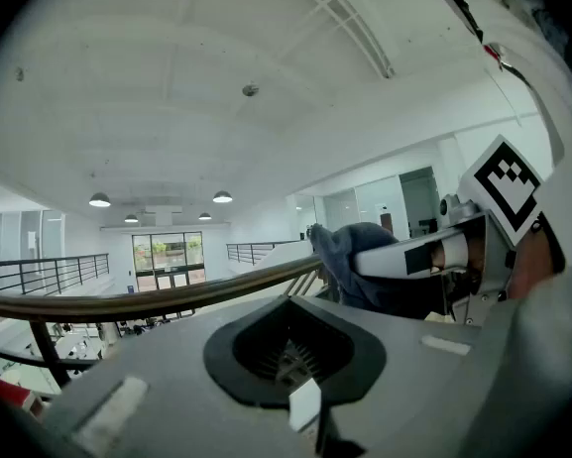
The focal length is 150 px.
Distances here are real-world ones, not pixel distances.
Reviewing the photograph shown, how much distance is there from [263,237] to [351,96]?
447.1 cm

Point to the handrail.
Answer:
(164, 295)

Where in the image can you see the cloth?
[348, 255]

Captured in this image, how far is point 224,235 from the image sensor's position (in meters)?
7.843

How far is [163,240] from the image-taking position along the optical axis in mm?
6035

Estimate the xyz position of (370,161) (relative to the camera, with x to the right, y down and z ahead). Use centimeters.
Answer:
(131.1, -105.4, 202.6)

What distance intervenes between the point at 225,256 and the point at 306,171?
6649mm

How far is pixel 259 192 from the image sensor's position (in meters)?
4.384

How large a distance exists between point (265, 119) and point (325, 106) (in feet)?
4.233

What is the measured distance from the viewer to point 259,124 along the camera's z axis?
2.887m

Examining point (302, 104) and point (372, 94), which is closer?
point (372, 94)

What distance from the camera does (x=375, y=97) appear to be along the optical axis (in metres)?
1.690

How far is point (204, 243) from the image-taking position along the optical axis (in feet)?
23.598

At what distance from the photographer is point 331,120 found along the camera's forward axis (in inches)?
92.67

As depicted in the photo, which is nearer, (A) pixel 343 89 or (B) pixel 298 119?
(A) pixel 343 89

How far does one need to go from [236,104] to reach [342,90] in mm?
2011

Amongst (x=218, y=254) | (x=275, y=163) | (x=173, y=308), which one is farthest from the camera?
(x=218, y=254)

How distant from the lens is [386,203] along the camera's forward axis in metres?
3.492

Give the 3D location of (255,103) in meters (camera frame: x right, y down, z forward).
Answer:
(-0.598, -2.407, 2.335)
